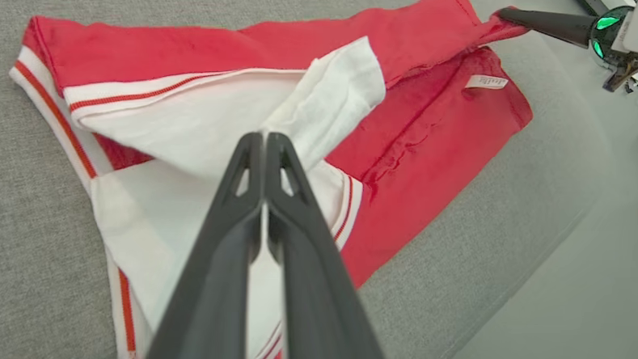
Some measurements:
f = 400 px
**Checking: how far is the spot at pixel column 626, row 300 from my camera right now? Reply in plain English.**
The camera sees the spot at pixel column 626, row 300 at a depth of 162.8 cm.

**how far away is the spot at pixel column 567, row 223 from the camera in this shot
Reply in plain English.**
The spot at pixel column 567, row 223 lies at roughly 46.1 cm from the camera.

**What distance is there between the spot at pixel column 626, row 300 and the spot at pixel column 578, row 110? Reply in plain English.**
Going straight from the spot at pixel column 626, row 300 to the spot at pixel column 578, row 110 covers 139.9 cm.

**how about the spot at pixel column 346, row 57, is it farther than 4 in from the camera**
yes

